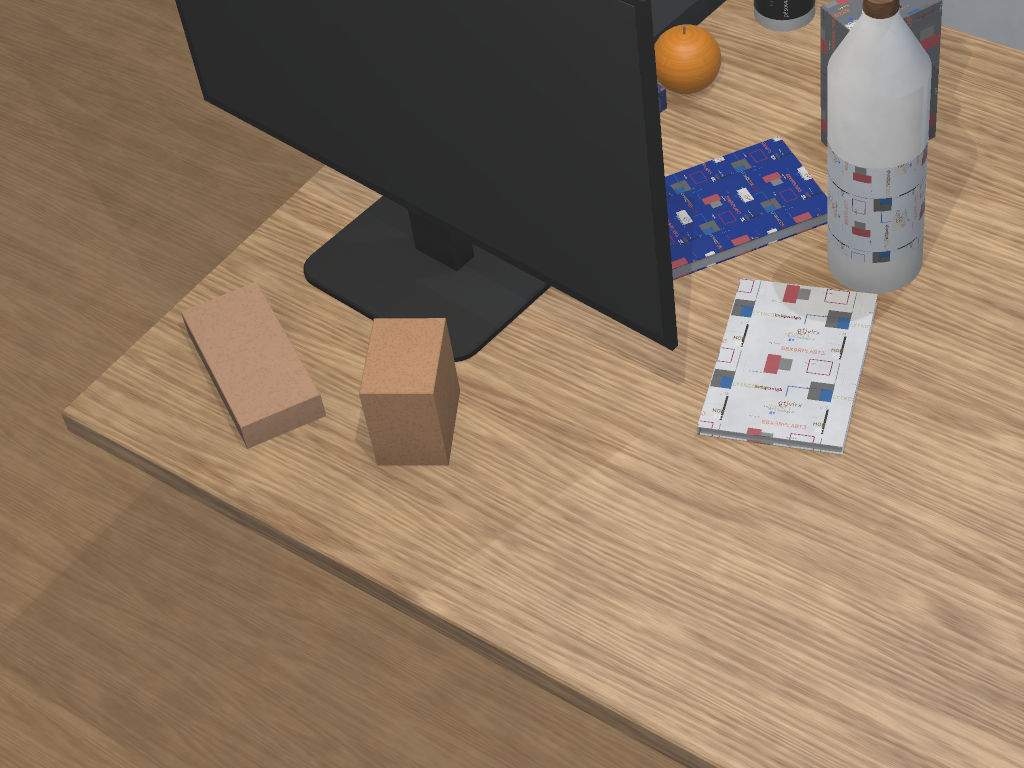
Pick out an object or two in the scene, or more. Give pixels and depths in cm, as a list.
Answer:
- monitor (464, 149): 177.6 cm
- box (410, 392): 172.7 cm

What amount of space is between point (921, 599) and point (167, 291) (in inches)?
70.06

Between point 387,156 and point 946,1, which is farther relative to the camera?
point 946,1

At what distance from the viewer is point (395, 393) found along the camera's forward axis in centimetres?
172.8

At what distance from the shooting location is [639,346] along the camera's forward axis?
1866mm

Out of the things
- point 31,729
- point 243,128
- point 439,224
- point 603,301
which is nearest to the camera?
point 603,301

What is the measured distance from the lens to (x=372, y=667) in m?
2.635

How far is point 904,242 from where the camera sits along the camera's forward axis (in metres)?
1.835

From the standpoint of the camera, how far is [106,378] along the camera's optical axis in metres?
1.917

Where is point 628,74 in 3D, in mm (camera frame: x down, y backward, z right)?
(-236, -1544, 89)

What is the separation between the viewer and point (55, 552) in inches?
111.36

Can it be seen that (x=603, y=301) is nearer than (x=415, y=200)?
Yes

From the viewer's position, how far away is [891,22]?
168.3cm

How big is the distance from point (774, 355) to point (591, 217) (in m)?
0.236

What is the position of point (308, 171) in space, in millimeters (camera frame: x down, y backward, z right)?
(-348, -3313, -334)

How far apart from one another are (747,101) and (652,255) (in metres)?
0.459

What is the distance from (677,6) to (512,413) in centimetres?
55.9

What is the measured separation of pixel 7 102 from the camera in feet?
11.579
